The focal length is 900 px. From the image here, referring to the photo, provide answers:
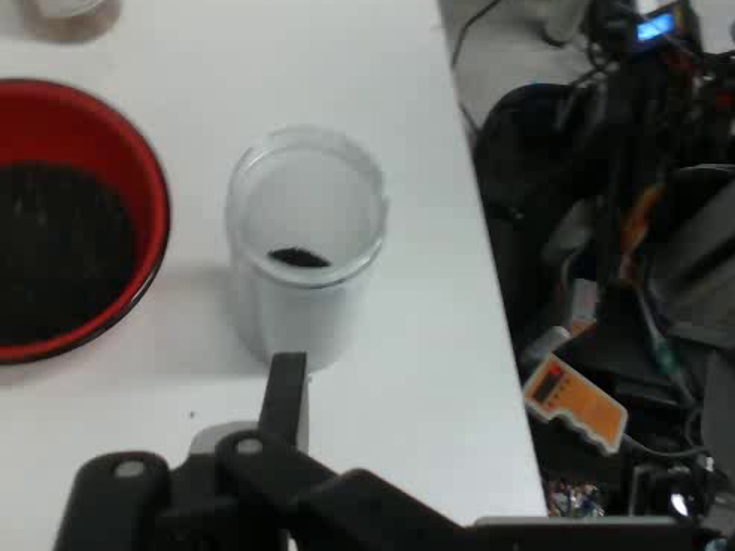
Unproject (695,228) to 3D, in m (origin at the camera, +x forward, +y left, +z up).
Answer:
(0.848, -0.305, 0.044)

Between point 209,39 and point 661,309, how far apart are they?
553 millimetres

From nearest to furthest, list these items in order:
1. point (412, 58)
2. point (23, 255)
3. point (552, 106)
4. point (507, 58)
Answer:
point (23, 255)
point (412, 58)
point (552, 106)
point (507, 58)

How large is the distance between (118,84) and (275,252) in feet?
0.826

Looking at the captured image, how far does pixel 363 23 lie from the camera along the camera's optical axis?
57.7 cm

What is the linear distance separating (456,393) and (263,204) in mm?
211

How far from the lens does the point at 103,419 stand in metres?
0.483

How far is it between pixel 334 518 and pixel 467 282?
0.422 meters

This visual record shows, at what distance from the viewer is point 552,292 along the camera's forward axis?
2.993 feet

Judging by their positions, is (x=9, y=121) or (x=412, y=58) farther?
(x=412, y=58)

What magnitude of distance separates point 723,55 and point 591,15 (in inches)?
16.13

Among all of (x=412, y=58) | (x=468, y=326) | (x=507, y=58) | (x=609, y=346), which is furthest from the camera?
(x=507, y=58)

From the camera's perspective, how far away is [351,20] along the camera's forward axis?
57.7 cm

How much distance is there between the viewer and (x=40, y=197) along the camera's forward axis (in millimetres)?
489

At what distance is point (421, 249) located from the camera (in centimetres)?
53.2

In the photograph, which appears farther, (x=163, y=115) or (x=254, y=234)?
(x=163, y=115)

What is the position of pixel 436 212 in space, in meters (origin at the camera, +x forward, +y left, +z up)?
(0.541, -0.041, 0.038)

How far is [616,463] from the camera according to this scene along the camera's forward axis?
87.2 cm

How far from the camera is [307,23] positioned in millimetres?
573

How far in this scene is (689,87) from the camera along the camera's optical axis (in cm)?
85.1

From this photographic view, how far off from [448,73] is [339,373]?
8.10 inches

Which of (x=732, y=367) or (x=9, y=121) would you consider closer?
(x=732, y=367)

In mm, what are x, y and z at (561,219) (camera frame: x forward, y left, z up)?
(963, -206, 60)
